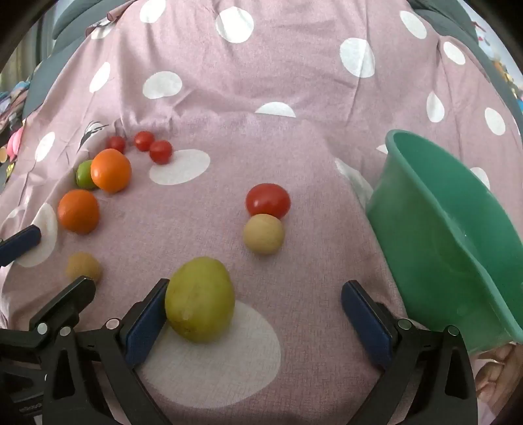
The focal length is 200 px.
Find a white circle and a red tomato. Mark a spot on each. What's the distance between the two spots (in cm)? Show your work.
White circle: at (189, 164), depth ≈ 20.2 cm
Red tomato: at (265, 198), depth ≈ 13.0 cm
Offset across the image ≈ 9.3 cm
Depth offset = 20.2 − 13.0 = 7.2 cm
Total distance = √(offset across the image² + depth offset²) = √(9.3² + 7.2²) = 11.8 cm
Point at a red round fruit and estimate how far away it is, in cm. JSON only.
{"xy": [144, 139], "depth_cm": 21.1}
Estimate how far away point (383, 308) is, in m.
0.074
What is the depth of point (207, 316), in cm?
7.7
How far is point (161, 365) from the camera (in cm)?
6.8
